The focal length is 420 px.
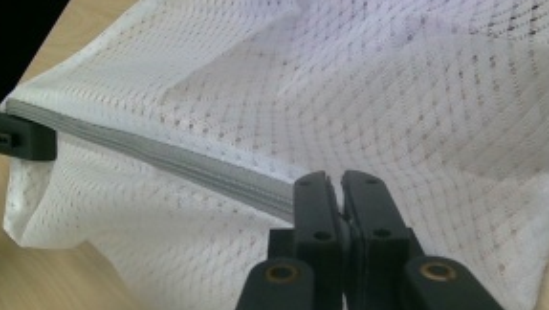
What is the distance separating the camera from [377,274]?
7.3 centimetres

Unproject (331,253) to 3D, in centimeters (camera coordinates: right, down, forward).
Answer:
(1.0, 1.8, 7.4)

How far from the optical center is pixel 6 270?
32.6cm

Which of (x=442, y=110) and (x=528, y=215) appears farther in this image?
(x=442, y=110)

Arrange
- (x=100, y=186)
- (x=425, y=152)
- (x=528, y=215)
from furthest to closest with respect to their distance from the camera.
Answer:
(x=100, y=186) > (x=425, y=152) > (x=528, y=215)

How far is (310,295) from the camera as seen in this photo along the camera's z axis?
2.40 inches

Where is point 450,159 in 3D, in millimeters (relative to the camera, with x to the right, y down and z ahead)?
(61, 2, 140)

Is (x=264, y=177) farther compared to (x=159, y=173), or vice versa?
(x=159, y=173)

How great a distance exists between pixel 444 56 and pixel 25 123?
0.196 metres

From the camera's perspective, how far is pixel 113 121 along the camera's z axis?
169 millimetres

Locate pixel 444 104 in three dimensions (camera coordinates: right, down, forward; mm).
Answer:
(61, -18, 147)

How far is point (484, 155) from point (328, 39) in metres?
0.088

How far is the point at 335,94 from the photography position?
170mm

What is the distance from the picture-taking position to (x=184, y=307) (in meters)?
0.172

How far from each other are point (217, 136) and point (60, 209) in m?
0.117

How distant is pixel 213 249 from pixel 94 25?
358 millimetres

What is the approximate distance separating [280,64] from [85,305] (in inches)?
7.30

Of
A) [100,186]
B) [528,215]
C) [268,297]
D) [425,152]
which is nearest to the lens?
[268,297]

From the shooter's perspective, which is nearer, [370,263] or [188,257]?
[370,263]

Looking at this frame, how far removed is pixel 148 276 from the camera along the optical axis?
0.187 meters

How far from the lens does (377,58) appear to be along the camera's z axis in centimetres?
16.4

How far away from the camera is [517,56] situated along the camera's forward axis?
0.443ft

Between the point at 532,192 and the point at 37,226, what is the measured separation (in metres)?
0.226
